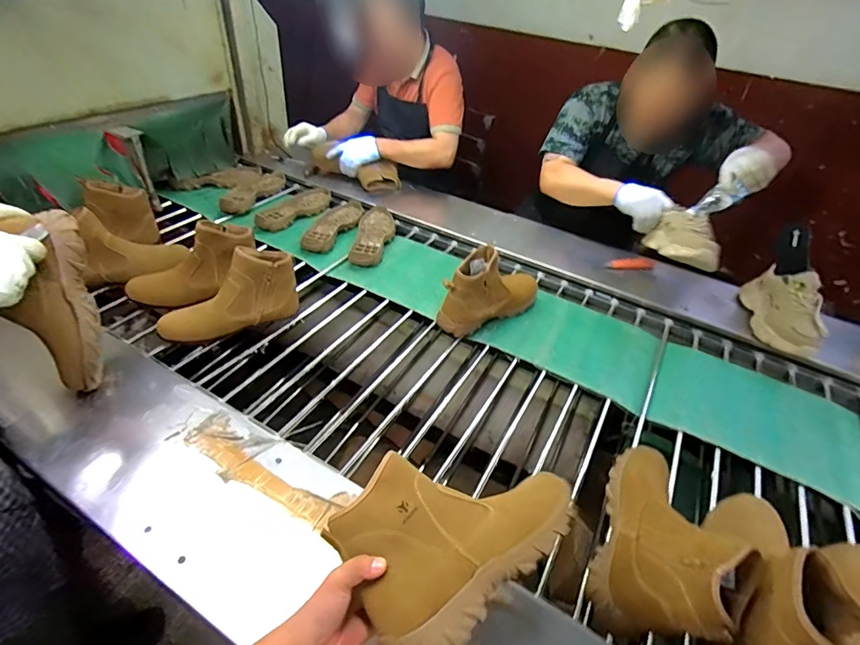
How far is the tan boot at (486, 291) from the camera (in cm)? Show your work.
Endpoints: (498, 255), (436, 323)
Real size ≈ 22.0 cm
Apparent size = sqrt((498 - 436)^2 + (323 - 255)^2) = 92 px
Focal length ≈ 440 px
Distance from the camera = focal length * real size / apparent size = 440 * 22.0 / 92 = 105.2 cm
